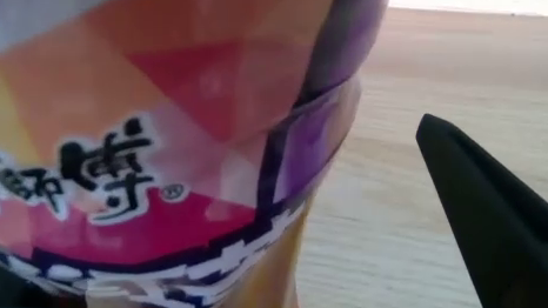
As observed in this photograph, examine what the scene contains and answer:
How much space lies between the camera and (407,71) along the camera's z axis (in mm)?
308

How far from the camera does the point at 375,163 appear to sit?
0.778 ft

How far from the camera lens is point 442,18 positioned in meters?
0.37

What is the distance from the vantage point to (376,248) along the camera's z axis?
19.7cm

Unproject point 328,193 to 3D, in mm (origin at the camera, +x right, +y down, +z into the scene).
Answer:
(31, 22, 222)

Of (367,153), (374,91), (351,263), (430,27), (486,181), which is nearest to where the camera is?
(486,181)

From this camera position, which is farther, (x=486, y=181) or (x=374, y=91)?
(x=374, y=91)

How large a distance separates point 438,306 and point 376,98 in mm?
152

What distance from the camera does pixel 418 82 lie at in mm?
298

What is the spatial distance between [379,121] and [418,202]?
0.07 m

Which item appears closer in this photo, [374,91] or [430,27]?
[374,91]

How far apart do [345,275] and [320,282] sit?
1.2 cm

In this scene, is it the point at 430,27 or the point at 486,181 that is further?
the point at 430,27

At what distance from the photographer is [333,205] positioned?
21.6 centimetres

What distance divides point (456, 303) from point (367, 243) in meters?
0.04

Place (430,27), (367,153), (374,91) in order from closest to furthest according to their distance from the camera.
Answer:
(367,153) < (374,91) < (430,27)

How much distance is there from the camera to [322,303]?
0.18 meters

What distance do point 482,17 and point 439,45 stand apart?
0.07 m

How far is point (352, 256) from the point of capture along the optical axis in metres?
0.19

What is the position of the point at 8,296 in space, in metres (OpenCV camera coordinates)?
(-0.045, 0.025, 0.064)

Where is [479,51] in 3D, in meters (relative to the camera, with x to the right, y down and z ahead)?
(0.168, -0.085, 0.327)

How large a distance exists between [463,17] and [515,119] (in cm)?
14.9

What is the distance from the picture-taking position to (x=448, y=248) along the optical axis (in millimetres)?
196
